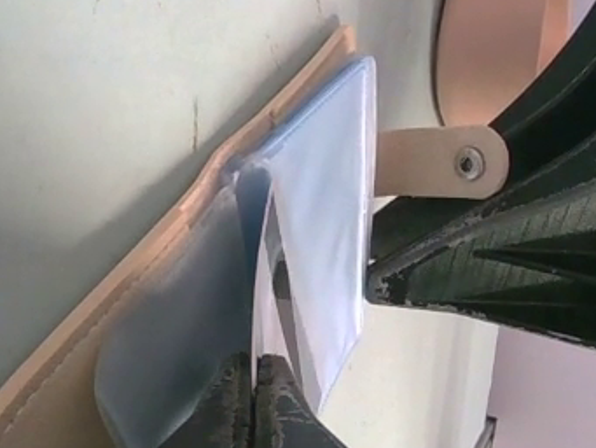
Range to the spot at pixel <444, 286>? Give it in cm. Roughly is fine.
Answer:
Roughly 23 cm from the viewpoint.
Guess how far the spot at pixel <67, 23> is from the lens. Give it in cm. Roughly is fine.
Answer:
That's 11 cm.
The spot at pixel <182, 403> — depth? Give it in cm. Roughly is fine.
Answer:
15 cm.
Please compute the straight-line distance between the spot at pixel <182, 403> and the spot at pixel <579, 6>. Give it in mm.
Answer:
Looks like 731 mm.
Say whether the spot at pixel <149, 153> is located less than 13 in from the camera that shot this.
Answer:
yep
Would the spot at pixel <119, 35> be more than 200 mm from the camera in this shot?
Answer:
nope
